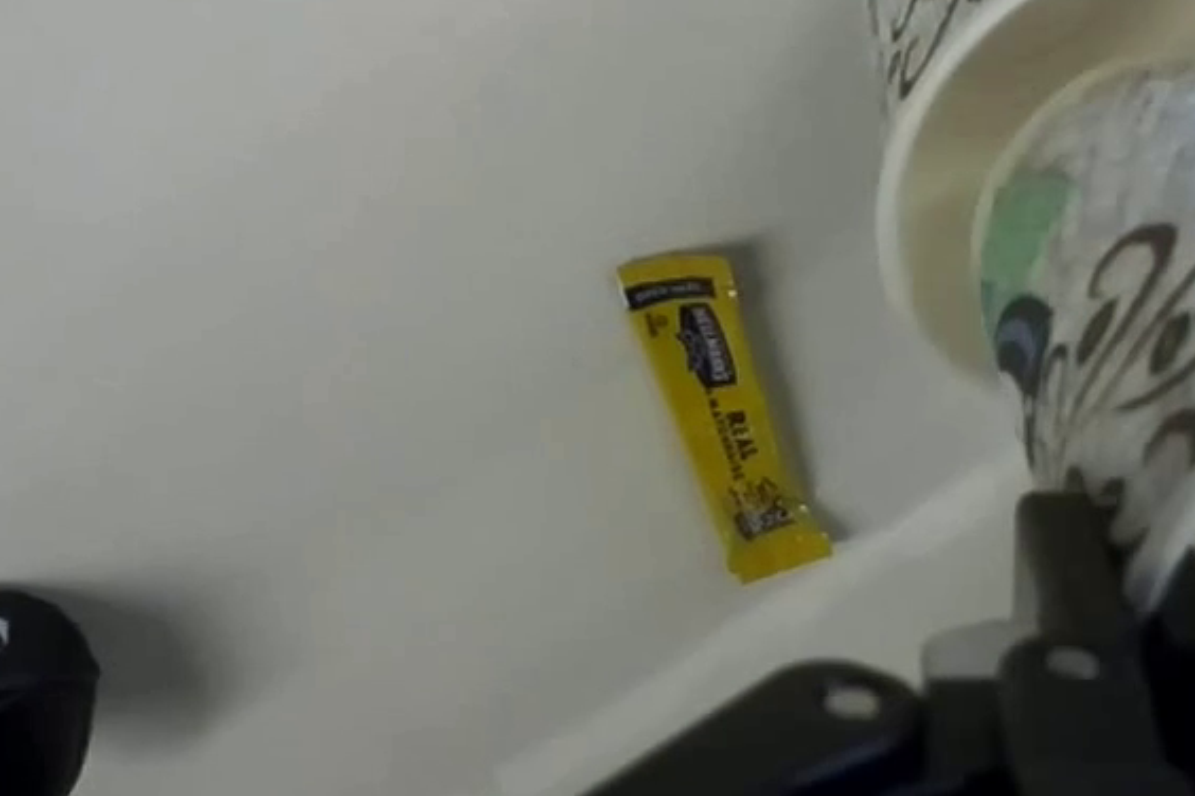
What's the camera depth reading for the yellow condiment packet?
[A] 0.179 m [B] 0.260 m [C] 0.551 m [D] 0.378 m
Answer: [D]
